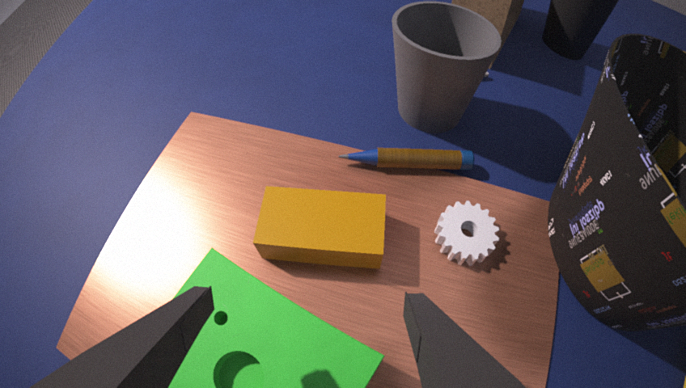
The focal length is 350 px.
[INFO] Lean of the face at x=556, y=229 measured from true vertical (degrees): 10°
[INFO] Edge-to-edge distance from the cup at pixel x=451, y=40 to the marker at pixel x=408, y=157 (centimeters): 2.3 cm
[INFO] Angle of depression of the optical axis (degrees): 58°
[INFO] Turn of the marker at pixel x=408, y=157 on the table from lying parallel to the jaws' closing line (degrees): 1°
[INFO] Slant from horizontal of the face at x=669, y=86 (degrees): 81°
